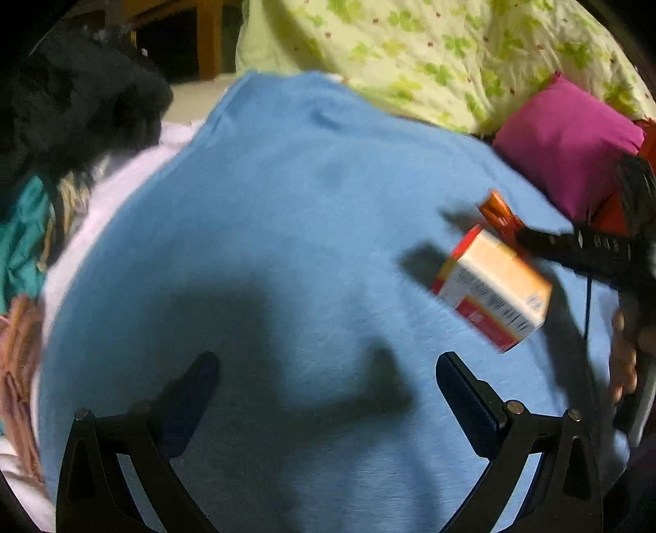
Distance of point (506,123) relative to the small cardboard medicine box located at (492,287) (centimetres)?

approx. 62.9 centimetres

How far from the camera would you say the small cardboard medicine box located at (492,287) is (centimetres)?

approx. 13.9 centimetres

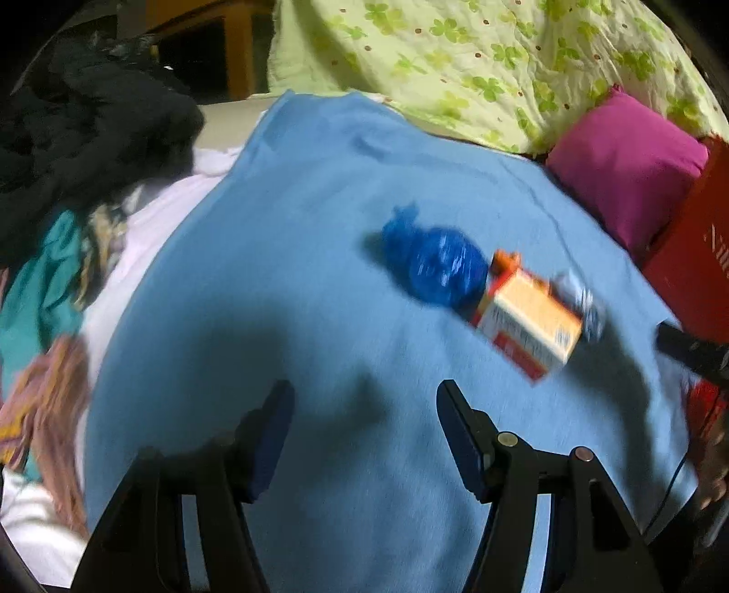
Distance of the crumpled white wrapper located at (586,304) relative to the light blue fleece blanket located at (283,256) (centimetres)?

approx. 29.0 centimetres

How far from the camera would you say the light blue fleece blanket located at (283,256) is (centimetres)?

approx. 26.6 centimetres

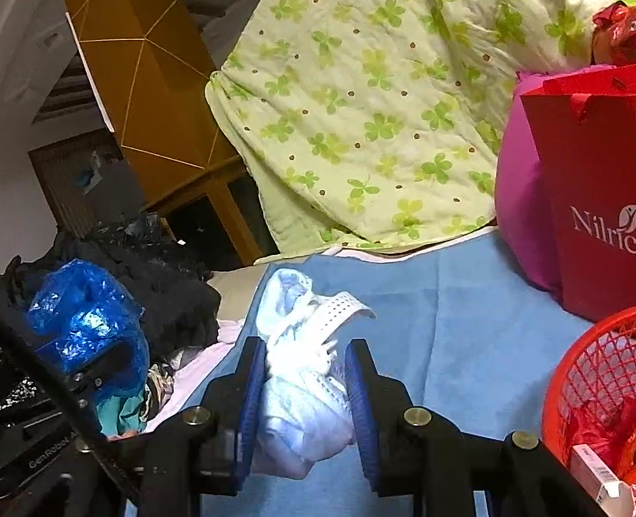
Distance of point (547,226) relative to point (307,80) (centimetres)?

approx. 96.0 centimetres

How far from the camera would you say point (126,55) is (centimetres)?

approx. 109.9 centimetres

